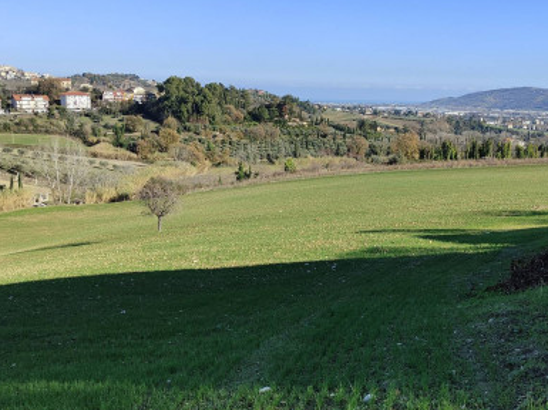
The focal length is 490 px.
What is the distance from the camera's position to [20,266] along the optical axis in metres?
30.6

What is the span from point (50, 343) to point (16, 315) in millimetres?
5252

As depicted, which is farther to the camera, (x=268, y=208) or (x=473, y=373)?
(x=268, y=208)

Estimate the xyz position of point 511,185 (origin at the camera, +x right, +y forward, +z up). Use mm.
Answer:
(27620, 54474, 2191)

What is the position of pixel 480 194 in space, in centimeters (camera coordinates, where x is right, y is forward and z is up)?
(2137, 4884, 108)

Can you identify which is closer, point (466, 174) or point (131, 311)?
point (131, 311)

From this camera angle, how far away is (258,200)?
58.6m

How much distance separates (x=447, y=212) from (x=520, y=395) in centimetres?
3428

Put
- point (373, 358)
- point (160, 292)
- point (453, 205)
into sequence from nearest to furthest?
point (373, 358)
point (160, 292)
point (453, 205)

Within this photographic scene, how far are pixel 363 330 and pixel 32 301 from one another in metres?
13.9

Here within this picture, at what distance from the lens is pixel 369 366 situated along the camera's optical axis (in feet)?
25.6

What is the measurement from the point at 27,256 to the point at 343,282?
26044 millimetres

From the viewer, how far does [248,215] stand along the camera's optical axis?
46833mm

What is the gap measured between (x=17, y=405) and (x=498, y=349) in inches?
277

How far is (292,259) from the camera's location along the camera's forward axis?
2476 cm

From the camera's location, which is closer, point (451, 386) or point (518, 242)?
point (451, 386)

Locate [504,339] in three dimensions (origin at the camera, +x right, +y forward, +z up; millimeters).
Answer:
(3836, 7898, -2234)

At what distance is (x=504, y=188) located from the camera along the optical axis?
52.3 m

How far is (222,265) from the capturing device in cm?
2441

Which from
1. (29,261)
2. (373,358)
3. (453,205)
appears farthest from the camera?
(453,205)

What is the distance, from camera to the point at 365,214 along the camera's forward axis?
41535mm

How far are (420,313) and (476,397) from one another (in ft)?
19.9

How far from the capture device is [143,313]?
15650mm
